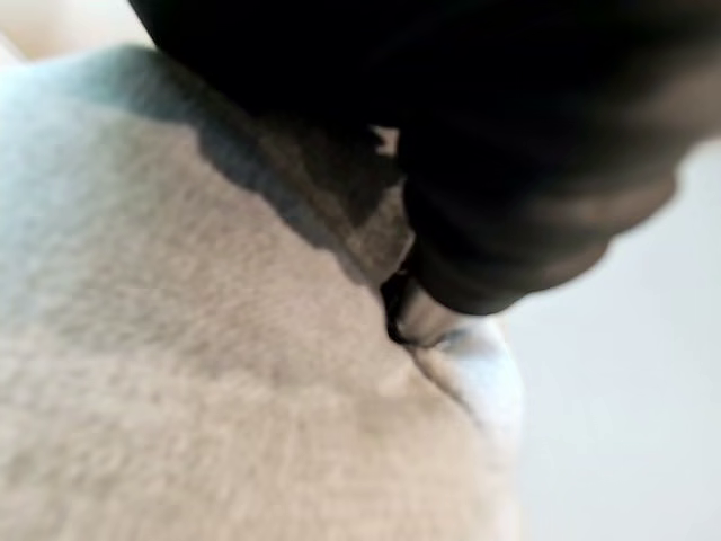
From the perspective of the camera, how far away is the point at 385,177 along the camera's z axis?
8.3cm

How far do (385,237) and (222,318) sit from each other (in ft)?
0.13

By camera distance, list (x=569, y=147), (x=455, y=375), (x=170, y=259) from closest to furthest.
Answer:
(x=569, y=147), (x=170, y=259), (x=455, y=375)

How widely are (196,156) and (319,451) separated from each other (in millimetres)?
66

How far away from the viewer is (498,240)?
2.37 inches

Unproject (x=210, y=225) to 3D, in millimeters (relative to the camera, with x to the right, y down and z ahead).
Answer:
(-32, -13, 73)

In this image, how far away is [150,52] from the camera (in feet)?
0.25

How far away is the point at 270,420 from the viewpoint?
68 millimetres

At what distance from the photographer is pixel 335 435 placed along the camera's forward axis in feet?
0.24

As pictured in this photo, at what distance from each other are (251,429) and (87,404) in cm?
2.5

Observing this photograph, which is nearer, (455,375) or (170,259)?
(170,259)

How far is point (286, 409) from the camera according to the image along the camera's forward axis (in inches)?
2.77

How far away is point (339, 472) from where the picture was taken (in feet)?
0.23

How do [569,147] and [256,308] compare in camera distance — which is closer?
[569,147]

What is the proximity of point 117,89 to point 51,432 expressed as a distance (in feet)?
0.21

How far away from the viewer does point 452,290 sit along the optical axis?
0.235 ft

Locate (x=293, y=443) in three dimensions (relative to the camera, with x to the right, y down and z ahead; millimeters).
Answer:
(-14, 29, 68)

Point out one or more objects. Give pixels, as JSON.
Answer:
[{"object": "grey cushion", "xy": [203, 371]}]
